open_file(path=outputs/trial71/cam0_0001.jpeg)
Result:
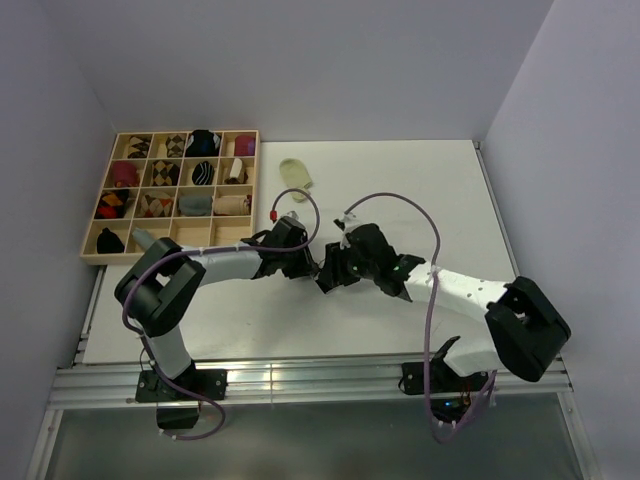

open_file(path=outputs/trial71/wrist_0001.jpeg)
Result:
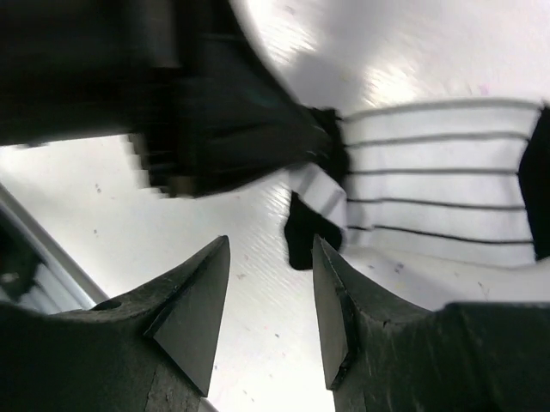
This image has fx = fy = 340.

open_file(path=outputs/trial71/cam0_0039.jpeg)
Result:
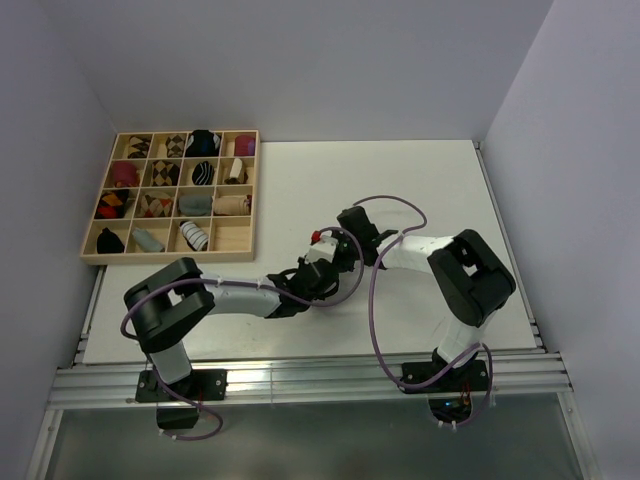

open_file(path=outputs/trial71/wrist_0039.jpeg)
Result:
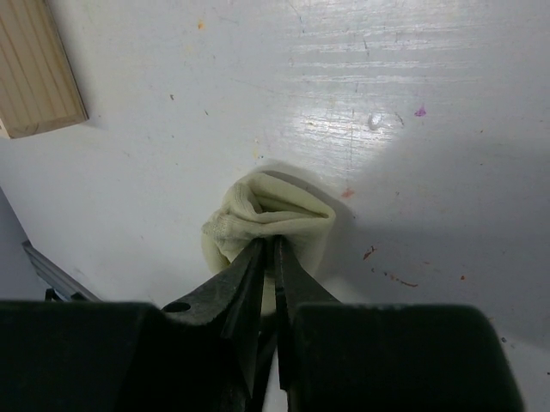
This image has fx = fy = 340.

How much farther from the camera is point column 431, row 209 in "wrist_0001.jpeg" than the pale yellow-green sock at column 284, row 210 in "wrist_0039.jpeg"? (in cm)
3.7 cm.
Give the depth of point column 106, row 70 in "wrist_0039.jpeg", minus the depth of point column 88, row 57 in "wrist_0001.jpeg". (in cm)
9.3 cm.
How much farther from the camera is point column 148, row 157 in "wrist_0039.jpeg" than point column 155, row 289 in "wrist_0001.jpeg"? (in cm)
12.6 cm.
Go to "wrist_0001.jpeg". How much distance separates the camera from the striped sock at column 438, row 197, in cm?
18.4 cm.
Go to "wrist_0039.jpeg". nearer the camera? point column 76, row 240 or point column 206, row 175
Point column 206, row 175.
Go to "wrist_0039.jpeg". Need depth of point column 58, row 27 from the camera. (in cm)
21.0 cm.
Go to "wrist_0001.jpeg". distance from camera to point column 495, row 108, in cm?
17.0 cm.
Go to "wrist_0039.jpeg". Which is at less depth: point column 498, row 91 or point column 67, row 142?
Point column 498, row 91.
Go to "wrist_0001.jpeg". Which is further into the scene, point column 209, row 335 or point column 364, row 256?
Point column 364, row 256.
